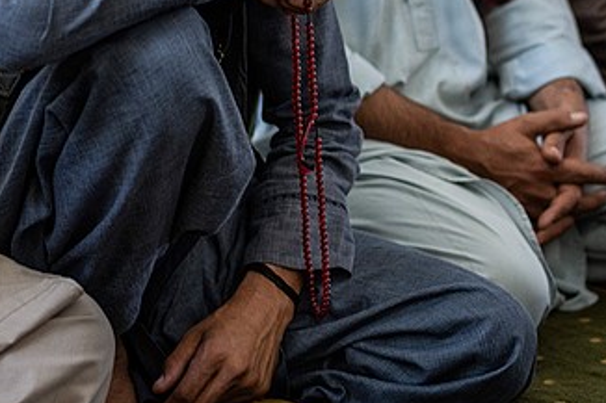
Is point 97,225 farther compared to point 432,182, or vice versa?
point 432,182

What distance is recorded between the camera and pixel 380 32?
3.10 metres

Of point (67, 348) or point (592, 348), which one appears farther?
point (592, 348)

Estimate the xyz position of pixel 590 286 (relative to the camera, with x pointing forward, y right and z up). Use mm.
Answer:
(3267, 501, -149)

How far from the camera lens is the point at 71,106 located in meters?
2.29

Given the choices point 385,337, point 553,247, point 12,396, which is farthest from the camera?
point 553,247

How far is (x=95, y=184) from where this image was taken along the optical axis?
230 centimetres

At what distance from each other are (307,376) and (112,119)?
18.6 inches

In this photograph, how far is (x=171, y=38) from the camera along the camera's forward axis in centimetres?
225

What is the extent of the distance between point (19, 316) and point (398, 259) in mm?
650

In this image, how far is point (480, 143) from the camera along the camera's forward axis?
309cm

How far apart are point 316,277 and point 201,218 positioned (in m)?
0.21

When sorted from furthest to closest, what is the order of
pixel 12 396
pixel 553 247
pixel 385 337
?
1. pixel 553 247
2. pixel 385 337
3. pixel 12 396

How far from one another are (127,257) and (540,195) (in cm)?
98

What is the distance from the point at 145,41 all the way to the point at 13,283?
327 millimetres

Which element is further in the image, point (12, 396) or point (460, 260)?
point (460, 260)

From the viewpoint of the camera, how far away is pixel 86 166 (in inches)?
90.2

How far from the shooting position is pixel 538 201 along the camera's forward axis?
10.2 feet

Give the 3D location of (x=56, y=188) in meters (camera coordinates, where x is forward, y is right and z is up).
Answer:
(2.33, -0.30, 0.02)

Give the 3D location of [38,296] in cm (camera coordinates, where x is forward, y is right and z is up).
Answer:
(215, -30, -11)

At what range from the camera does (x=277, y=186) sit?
2.49m

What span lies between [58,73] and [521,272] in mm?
840

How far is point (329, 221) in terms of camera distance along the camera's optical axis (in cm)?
249
